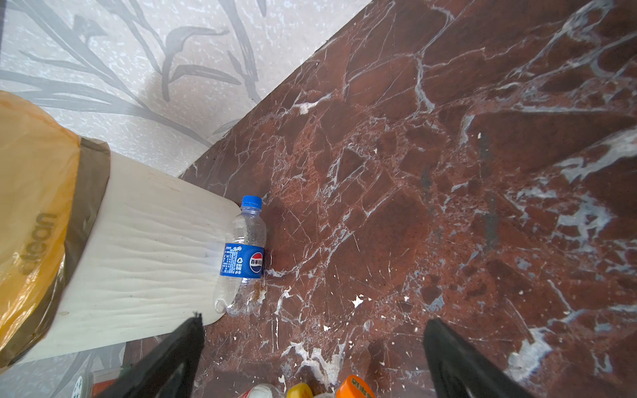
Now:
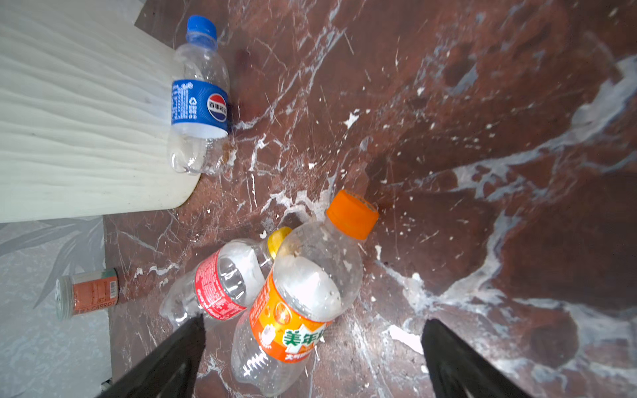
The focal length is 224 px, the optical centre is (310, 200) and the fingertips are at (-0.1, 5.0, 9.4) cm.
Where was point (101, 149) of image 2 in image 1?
[168, 297]
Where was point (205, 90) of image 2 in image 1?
[249, 251]
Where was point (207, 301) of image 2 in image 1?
out of view
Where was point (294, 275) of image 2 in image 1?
out of view
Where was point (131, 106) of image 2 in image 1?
[194, 262]
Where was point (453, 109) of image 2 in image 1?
[430, 322]
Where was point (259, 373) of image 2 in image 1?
out of view
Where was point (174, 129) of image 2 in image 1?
[222, 279]
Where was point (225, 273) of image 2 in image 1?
out of view
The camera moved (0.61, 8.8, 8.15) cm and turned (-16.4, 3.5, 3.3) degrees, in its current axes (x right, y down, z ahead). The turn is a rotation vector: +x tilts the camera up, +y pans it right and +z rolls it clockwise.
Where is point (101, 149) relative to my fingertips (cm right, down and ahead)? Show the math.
In image 1: (168, 297)
Lens distortion: small, but non-square pixels can throw off triangulation
Estimated depth: about 21.2 cm
Right of the camera: about -19.8 cm
Down from the camera: about -4.6 cm
Offset = (right, down, depth) - fingertips = (-19.8, -4.6, 21.2) - (-0.1, 5.0, 9.4) = (-19.7, -9.6, 11.8) cm
Between the fingers? no
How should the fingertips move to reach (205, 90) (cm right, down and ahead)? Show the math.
In image 1: (249, 251)
Lens distortion: small, but non-square pixels can throw off triangulation
Estimated depth: about 23.1 cm
Right of the camera: about -10.8 cm
Down from the camera: about -10.7 cm
Offset = (right, down, depth) - fingertips = (-10.8, -10.7, 23.1) - (-0.1, 5.0, 9.4) = (-10.7, -15.7, 13.7) cm
Between the fingers? no
